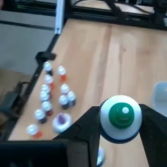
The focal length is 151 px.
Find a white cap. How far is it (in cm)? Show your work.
Location: (111, 132)
Edges: (121, 95), (121, 143)
Apparent size = 143 - 95 = 48 px
Real size ~ 2.9 cm
Depth = focal length * real size / apparent size = 151 * 2.9 / 48 = 9.1 cm
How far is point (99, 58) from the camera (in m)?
0.489
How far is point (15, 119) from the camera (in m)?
0.340
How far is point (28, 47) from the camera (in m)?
1.638
